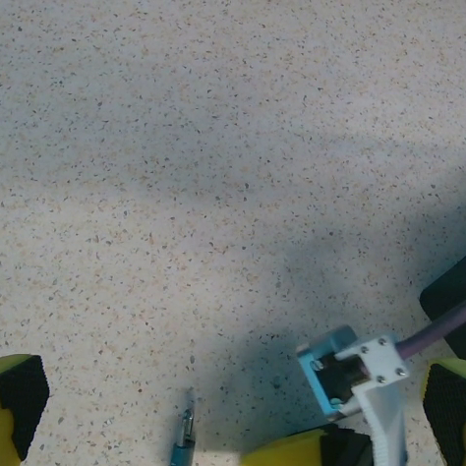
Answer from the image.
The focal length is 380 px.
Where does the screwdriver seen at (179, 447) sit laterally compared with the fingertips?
left by 35mm

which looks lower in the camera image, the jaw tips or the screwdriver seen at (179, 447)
the screwdriver seen at (179, 447)

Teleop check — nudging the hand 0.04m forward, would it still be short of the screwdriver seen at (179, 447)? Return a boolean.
true

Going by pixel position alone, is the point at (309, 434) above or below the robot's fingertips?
below

